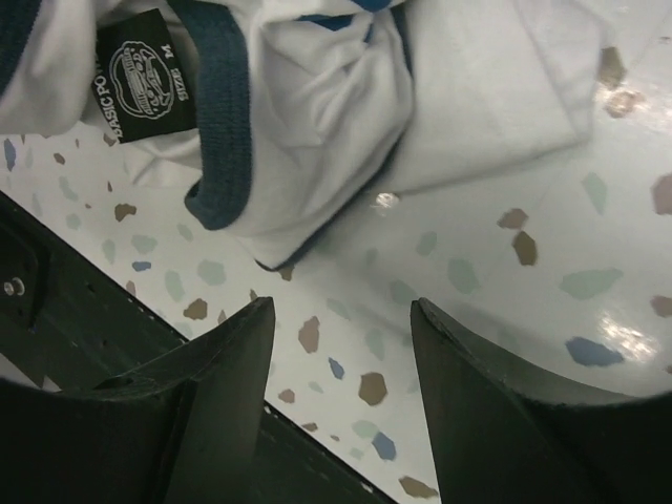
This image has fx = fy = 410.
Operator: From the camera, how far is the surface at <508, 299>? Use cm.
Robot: About 16.7 cm.
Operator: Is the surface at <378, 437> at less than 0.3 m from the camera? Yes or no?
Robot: Yes.
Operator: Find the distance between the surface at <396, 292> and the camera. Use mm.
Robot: About 186 mm.
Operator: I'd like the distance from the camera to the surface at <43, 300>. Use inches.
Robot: About 11.5 in.
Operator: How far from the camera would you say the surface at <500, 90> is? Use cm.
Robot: About 14.2 cm.
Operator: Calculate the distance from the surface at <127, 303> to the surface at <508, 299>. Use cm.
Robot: About 22.4 cm.
